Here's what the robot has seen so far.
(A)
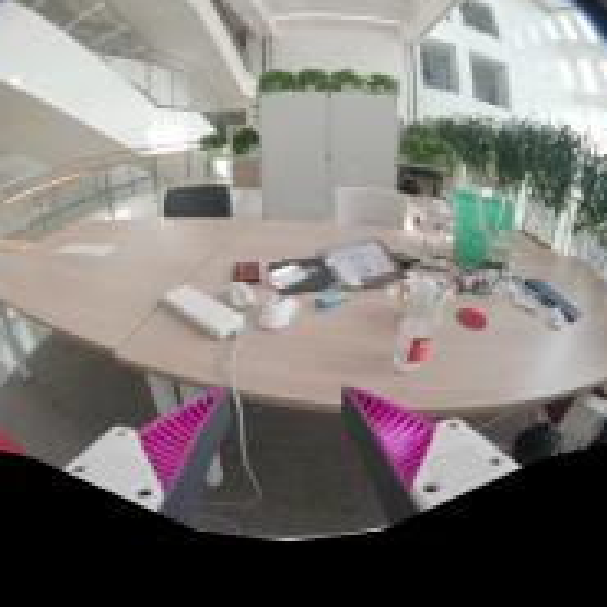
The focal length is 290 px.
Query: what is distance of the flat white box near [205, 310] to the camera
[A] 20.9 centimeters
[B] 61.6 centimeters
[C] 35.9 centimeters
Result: B
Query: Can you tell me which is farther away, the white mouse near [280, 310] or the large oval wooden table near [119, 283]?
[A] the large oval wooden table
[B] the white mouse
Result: A
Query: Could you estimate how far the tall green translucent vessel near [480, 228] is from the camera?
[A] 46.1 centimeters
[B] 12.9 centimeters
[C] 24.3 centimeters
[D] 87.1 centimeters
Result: D
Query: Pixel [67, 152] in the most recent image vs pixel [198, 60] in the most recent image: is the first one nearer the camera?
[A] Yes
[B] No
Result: A
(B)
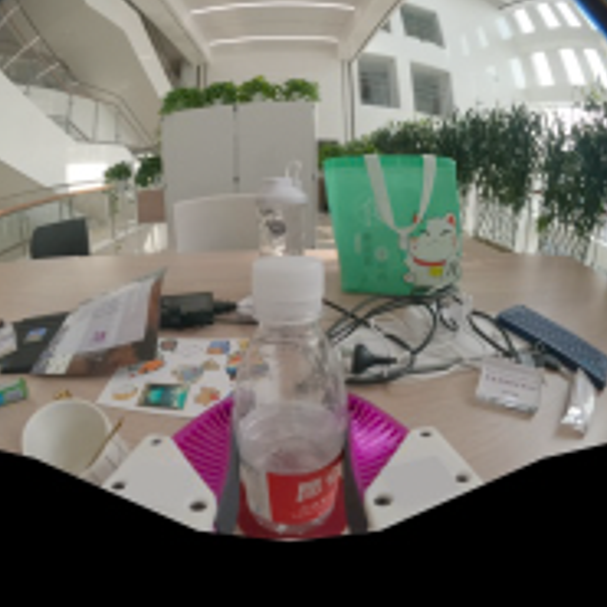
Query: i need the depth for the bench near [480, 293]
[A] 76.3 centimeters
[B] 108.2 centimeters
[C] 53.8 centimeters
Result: C
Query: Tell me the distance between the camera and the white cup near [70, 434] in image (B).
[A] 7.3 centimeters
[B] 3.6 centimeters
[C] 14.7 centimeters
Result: C
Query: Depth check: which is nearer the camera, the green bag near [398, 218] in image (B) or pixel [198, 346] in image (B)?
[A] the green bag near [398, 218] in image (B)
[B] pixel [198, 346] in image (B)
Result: B
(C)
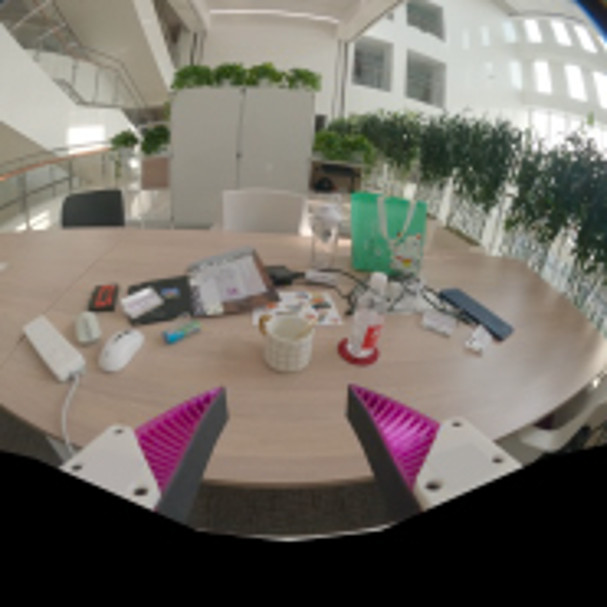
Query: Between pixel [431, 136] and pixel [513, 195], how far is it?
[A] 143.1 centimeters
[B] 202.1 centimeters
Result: A
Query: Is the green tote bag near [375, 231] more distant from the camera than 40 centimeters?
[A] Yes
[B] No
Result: A
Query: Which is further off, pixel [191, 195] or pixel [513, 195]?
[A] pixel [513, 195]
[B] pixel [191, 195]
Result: B
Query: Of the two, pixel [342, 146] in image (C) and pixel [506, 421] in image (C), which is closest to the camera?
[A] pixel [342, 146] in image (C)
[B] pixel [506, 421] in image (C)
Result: B
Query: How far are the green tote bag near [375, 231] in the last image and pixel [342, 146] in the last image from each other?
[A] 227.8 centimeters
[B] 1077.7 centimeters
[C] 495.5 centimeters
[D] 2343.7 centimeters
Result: A
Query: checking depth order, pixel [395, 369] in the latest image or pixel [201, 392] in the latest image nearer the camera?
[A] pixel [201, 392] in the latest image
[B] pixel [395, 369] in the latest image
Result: A
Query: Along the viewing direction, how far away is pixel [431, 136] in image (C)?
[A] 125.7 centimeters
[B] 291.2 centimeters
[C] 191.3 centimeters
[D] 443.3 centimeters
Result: B
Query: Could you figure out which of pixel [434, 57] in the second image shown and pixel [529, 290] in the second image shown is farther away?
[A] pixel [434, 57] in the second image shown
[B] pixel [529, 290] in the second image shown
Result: A
